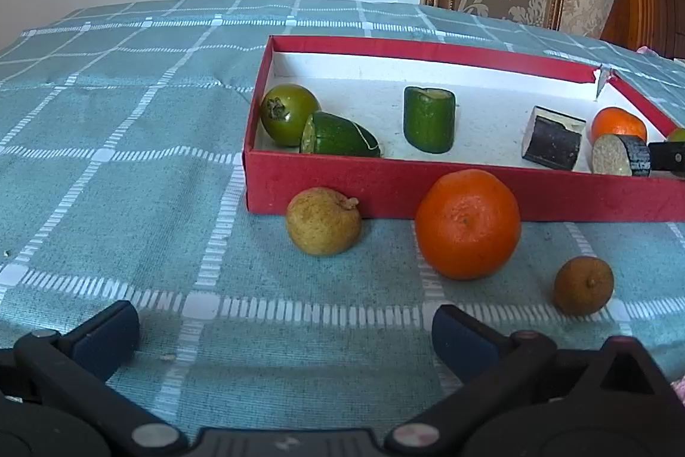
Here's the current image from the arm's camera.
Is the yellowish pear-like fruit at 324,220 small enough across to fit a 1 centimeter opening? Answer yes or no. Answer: No
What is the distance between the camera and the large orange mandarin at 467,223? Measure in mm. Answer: 156 millimeters
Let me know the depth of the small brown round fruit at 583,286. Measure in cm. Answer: 14.3 centimeters
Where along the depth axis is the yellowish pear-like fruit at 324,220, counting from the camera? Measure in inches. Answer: 6.8 inches
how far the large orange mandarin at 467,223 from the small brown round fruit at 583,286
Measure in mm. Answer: 56 millimeters
